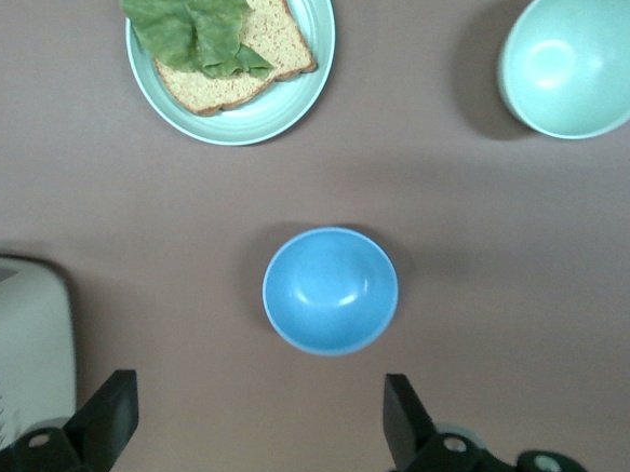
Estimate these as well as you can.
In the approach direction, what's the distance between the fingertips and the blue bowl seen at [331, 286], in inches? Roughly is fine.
12 inches

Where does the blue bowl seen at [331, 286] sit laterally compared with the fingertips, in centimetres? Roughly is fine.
6 centimetres to the right

